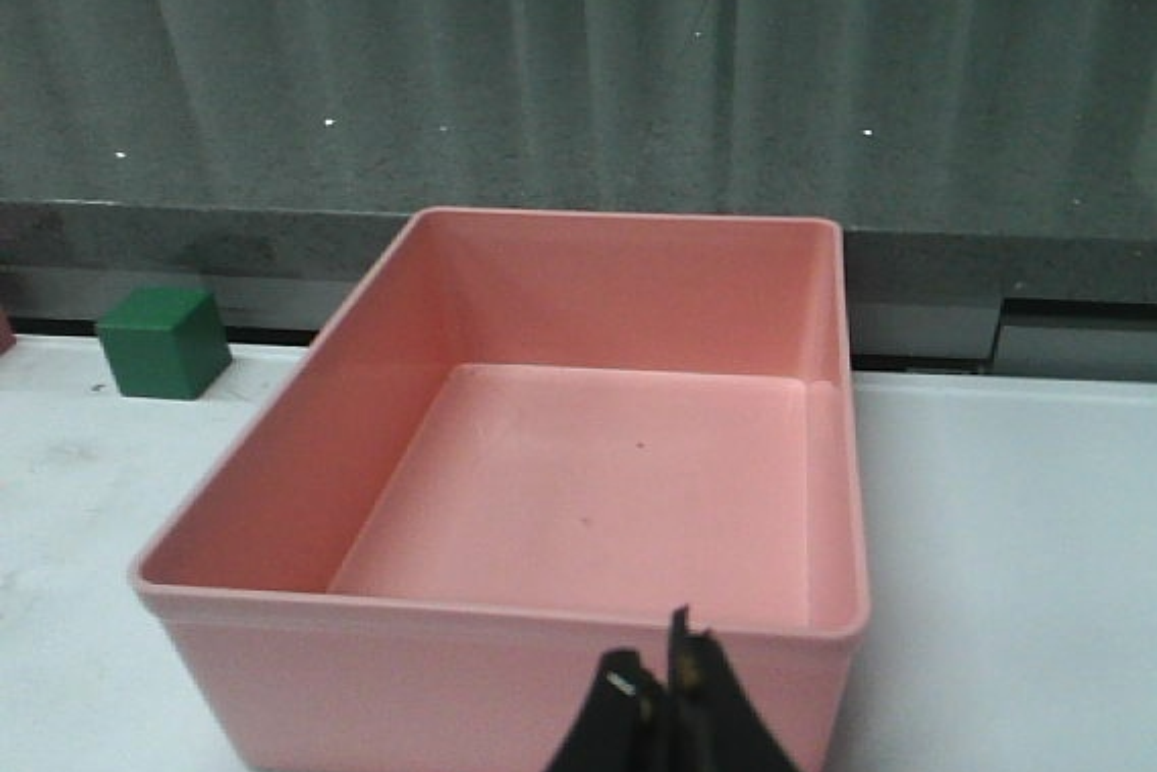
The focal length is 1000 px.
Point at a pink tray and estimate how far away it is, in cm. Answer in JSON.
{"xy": [563, 426], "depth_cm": 56.7}
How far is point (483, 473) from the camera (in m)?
0.534
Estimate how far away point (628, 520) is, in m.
0.502
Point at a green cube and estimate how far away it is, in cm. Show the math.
Location: (159, 339)
Endpoints: (147, 288), (180, 398)
Size in the image = √((180 − 147)² + (398 − 288)²) = 115 px
Real size ≈ 7.0 cm
Distance from the camera = focal length × real size / size in the image = 1000 × 7.0 / 115 = 60.9 cm
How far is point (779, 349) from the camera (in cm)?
59.3
